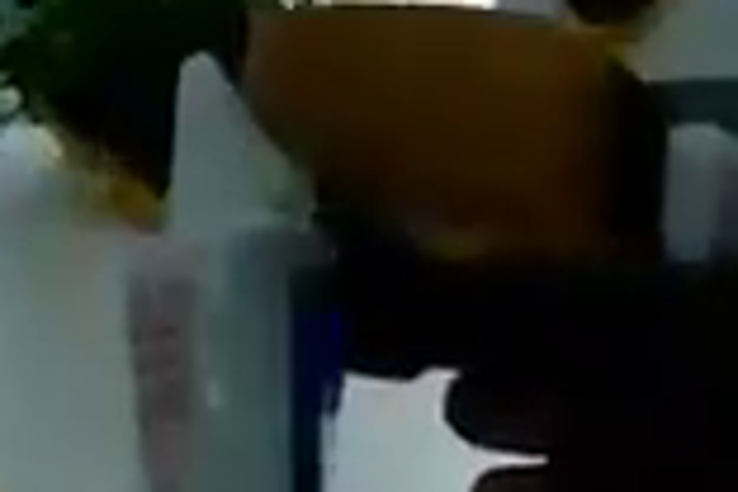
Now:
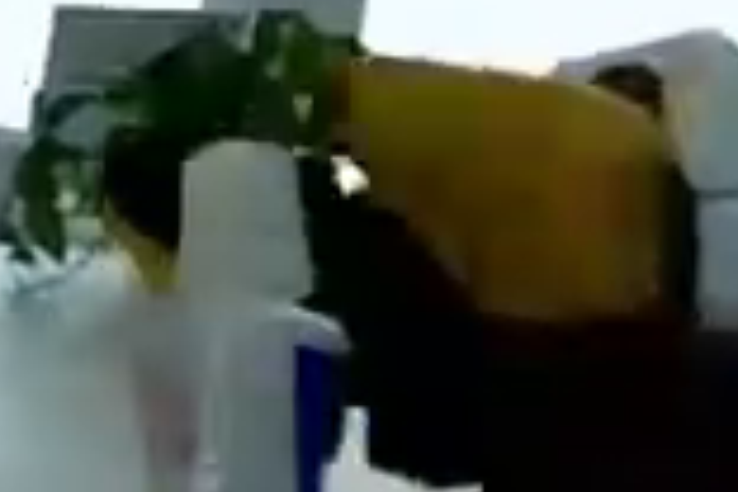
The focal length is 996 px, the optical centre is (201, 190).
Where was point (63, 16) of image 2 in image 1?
out of view
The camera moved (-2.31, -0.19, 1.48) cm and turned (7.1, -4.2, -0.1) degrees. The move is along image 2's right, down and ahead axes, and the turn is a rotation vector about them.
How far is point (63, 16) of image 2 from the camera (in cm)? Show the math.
Match in image 1: out of view, so can't triangulate
Depth: about 355.4 cm
